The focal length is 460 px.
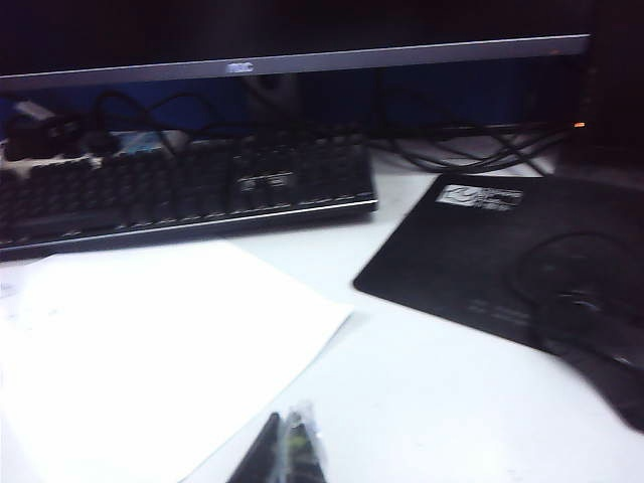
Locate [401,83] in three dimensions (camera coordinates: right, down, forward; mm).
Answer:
(92, -194, 568)

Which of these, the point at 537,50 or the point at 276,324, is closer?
the point at 276,324

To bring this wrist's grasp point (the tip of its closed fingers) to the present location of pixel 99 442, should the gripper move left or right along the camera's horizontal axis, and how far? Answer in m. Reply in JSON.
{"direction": "left", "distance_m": 0.132}

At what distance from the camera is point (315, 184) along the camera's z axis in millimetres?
448

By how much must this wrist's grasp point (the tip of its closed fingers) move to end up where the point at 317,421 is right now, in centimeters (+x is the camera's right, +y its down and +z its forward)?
(0.3, 7.4, 18.5)

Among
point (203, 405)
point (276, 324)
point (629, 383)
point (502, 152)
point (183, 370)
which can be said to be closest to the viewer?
point (629, 383)

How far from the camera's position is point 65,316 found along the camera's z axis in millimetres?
382

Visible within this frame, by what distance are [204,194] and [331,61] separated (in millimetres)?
177

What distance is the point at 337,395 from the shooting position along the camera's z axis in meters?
0.29

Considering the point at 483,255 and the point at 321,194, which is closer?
the point at 483,255

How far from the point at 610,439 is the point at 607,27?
326mm

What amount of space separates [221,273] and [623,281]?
31.8 centimetres

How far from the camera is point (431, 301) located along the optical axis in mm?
353

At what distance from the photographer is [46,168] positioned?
20.87 inches

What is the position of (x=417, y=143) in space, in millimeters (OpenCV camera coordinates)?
(113, -123, 582)

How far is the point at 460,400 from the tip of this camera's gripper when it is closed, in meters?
0.22

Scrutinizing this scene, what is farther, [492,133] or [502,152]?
[492,133]

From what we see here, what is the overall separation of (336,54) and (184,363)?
297 millimetres

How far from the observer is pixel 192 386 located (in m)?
0.31

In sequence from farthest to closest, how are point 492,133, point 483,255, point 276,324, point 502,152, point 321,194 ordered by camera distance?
point 492,133, point 502,152, point 321,194, point 483,255, point 276,324

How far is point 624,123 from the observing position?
44.0 cm

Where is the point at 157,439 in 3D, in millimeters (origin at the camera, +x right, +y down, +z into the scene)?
(-104, 122, 282)

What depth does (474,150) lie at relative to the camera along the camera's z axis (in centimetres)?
55.1

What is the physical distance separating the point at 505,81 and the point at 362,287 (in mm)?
345

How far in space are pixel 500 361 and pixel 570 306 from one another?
0.188 feet

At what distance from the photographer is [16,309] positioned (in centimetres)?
39.5

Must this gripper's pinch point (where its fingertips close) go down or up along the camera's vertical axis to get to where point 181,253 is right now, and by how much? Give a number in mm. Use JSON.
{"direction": "up", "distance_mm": 25}
